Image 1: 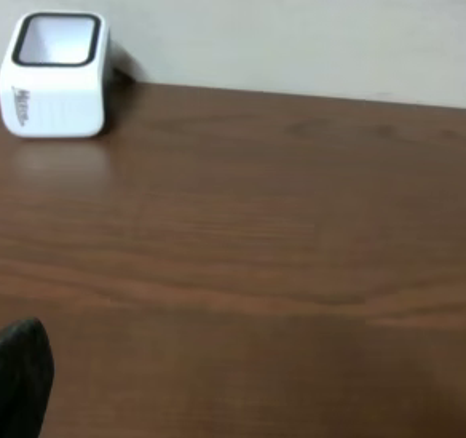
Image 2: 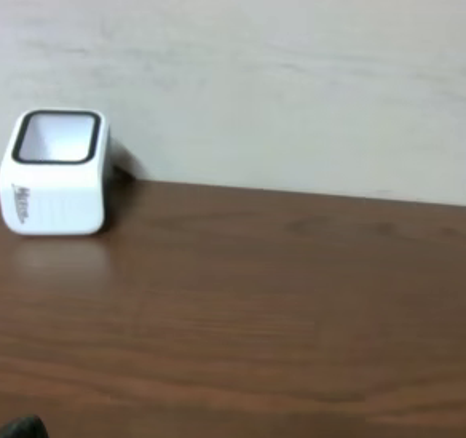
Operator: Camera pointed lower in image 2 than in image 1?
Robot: no
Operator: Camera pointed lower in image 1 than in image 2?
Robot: yes
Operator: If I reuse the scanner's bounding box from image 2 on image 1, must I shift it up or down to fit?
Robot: up
